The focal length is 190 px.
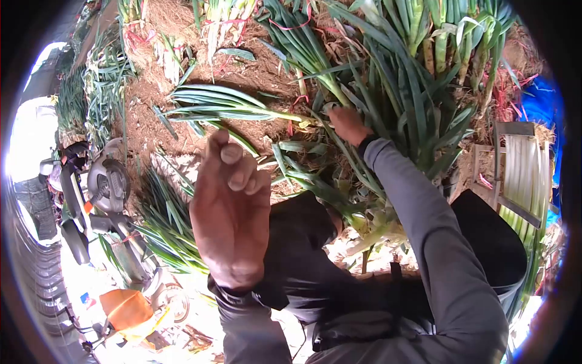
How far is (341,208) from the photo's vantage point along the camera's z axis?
0.56 meters

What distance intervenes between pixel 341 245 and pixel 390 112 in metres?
0.49

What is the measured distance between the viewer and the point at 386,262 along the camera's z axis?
0.66m

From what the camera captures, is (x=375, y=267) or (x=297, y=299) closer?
(x=297, y=299)

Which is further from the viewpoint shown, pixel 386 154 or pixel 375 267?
pixel 375 267

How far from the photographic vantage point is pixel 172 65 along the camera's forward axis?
60.0cm

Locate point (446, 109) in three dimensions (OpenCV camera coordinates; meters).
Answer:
(0.530, -0.264, 0.421)

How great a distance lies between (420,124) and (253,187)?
470 mm

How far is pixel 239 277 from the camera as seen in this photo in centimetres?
18.3

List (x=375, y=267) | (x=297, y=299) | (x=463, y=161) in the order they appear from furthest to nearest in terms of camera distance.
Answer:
(x=375, y=267) → (x=463, y=161) → (x=297, y=299)

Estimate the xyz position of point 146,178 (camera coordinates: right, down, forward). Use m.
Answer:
(-0.879, -0.056, 0.901)

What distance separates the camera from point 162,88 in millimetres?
676

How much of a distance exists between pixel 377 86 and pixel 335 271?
534mm

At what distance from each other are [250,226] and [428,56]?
2.190 ft

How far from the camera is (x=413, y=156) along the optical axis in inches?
16.74

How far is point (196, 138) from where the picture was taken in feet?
2.40

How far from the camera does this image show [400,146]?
0.44m

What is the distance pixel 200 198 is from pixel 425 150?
1.694ft

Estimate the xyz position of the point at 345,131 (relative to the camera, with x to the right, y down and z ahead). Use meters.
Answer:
(0.136, -0.137, 0.429)

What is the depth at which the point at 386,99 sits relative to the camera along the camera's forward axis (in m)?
0.45

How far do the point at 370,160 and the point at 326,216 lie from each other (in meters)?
0.23

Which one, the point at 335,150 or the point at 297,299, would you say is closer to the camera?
the point at 297,299

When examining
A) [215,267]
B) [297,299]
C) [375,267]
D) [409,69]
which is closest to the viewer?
[215,267]
